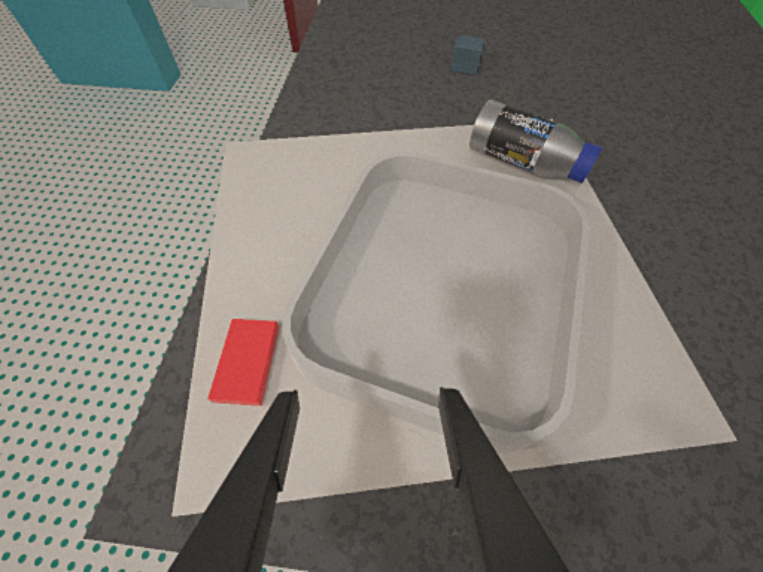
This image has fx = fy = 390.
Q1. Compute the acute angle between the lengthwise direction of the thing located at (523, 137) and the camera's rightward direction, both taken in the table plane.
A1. around 33°

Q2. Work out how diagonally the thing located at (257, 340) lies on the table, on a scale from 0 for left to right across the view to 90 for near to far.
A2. around 86°

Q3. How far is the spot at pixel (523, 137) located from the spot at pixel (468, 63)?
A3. around 6.3 inches

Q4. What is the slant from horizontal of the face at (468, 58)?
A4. around 90°

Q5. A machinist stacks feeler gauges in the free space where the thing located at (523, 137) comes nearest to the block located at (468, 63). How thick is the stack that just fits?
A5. around 3.9 inches

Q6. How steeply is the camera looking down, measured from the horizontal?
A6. around 58°

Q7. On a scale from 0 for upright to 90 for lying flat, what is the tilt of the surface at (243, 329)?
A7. around 90°

